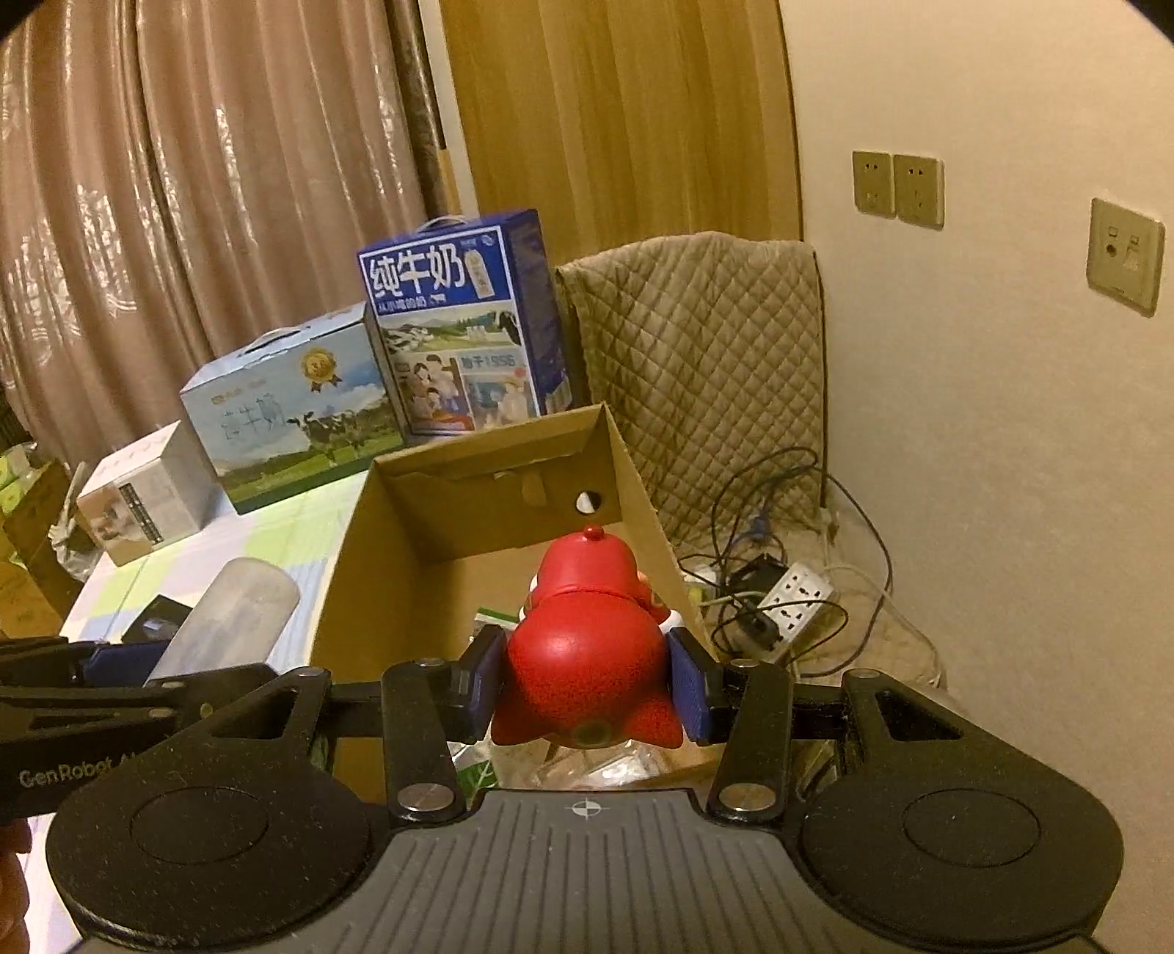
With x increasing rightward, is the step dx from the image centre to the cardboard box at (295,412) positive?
no

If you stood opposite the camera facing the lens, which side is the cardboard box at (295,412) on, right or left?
right

